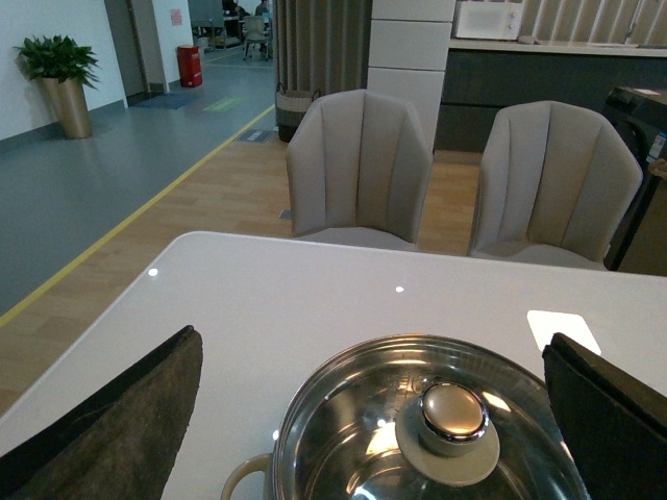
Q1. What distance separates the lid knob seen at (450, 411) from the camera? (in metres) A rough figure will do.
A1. 0.26 metres

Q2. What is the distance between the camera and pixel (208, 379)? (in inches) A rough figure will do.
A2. 21 inches

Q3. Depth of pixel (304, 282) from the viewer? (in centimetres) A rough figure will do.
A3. 73 centimetres

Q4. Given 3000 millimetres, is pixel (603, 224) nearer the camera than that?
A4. yes

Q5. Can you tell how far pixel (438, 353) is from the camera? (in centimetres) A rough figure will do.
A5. 39 centimetres

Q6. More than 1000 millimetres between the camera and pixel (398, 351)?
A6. no

